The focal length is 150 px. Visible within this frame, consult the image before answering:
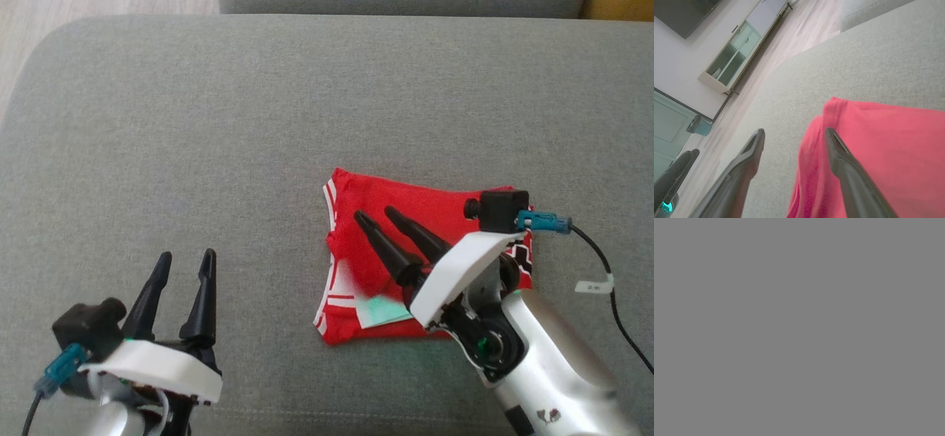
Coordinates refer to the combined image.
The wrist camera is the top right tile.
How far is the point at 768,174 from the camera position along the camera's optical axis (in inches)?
10.18

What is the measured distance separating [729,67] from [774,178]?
2.41 m

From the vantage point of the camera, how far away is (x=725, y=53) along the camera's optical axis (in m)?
2.26

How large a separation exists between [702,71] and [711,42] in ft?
1.61

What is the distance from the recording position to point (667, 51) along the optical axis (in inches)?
72.99

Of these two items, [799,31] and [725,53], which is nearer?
[799,31]

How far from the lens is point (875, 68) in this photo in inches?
8.83

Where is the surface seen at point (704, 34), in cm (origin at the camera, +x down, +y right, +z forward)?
(-109.3, -138.8, 216.8)

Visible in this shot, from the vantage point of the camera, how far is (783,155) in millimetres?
256

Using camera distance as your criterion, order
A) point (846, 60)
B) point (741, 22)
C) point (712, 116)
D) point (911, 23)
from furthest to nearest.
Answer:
point (741, 22) > point (712, 116) > point (846, 60) > point (911, 23)

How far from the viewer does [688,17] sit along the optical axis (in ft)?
6.76

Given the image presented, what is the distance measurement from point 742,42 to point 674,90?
1220 mm

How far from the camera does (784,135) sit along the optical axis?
0.938ft

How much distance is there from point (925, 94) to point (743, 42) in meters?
2.69

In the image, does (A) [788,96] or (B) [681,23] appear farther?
(B) [681,23]

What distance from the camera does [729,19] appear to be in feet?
8.00

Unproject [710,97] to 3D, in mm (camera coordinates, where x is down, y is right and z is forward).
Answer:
(-180, -1329, 2171)
